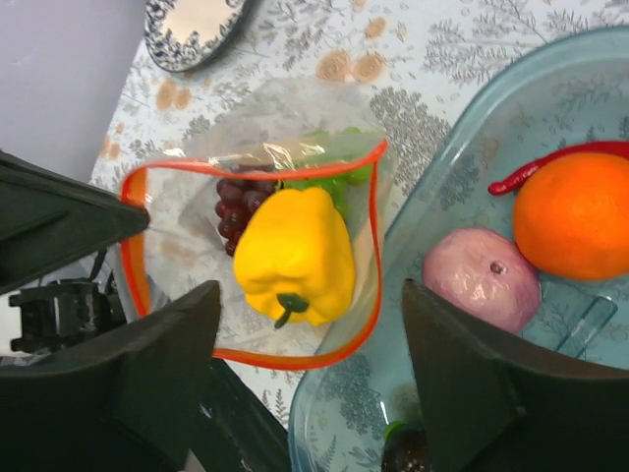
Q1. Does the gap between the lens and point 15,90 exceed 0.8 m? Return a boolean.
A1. false

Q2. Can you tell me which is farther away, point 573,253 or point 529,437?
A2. point 573,253

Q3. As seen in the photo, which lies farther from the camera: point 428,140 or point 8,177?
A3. point 428,140

